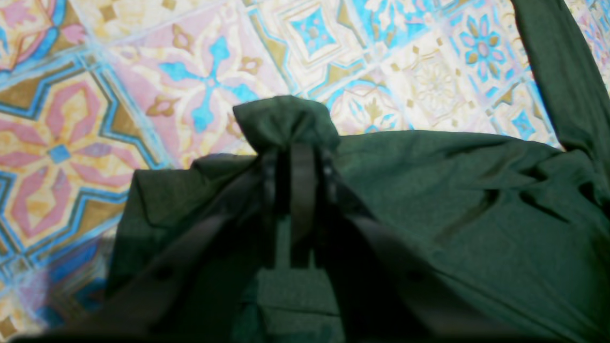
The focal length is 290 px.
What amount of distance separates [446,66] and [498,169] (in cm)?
10.6

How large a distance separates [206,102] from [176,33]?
0.046 meters

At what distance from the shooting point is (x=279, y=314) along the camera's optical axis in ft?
0.533

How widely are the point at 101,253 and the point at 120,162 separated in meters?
0.049

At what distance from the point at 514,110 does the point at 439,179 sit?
160 mm

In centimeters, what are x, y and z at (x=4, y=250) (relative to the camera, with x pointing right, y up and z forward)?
(-14.3, -3.8, 13.1)

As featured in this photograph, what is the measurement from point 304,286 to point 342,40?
18.7 centimetres

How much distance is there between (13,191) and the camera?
0.447ft

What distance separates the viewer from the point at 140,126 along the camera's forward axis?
0.541 feet

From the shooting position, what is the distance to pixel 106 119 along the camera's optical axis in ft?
0.519

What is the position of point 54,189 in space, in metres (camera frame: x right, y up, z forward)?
(-0.128, -0.009, 0.143)

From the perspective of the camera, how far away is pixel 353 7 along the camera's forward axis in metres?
0.245

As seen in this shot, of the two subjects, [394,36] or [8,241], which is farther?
[394,36]

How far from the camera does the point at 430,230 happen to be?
0.220 meters

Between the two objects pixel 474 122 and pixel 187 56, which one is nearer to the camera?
pixel 187 56

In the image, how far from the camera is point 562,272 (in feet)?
0.883

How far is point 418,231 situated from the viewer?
215 mm

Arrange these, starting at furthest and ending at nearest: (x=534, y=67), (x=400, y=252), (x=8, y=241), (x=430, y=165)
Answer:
1. (x=534, y=67)
2. (x=430, y=165)
3. (x=8, y=241)
4. (x=400, y=252)

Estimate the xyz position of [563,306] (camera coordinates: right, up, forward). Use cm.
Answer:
(23.2, -12.2, 26.1)

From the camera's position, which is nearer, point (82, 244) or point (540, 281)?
point (82, 244)

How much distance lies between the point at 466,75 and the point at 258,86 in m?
0.213

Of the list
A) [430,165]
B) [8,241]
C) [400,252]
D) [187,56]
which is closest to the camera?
[400,252]

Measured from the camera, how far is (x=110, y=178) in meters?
0.154
